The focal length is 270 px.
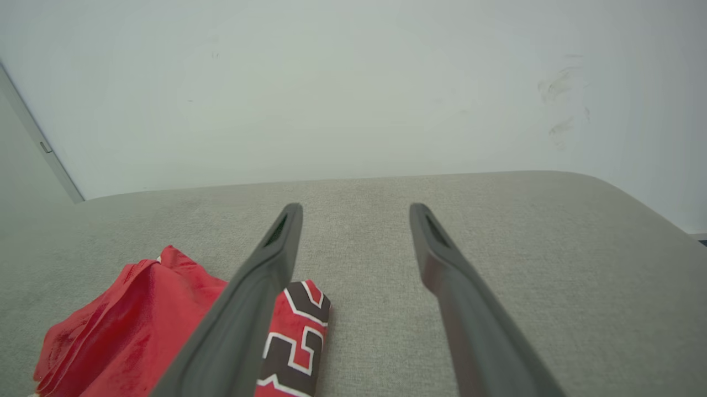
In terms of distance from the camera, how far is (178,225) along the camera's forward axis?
406mm

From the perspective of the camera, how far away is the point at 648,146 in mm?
563

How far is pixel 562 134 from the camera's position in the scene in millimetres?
580

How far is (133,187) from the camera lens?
83.2 centimetres

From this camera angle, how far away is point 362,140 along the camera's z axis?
0.652 m

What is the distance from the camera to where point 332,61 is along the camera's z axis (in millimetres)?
582

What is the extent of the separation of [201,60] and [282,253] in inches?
28.08

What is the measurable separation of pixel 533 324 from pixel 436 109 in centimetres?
48.7

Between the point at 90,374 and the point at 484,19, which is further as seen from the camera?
the point at 484,19

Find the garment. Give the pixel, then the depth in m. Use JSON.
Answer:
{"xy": [138, 325], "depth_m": 0.216}

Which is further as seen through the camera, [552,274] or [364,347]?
[552,274]

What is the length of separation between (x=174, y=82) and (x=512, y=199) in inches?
30.44

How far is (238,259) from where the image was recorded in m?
0.316

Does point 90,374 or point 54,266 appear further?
point 54,266

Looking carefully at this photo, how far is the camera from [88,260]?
13.81 inches

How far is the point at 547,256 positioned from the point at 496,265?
0.056 metres

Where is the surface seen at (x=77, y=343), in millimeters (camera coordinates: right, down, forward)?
(-200, 109, 186)

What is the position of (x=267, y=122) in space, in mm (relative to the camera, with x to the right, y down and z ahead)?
(-206, -180, 665)
